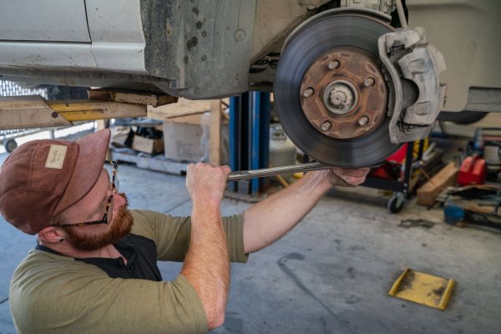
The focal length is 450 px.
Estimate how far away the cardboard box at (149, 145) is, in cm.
473.8
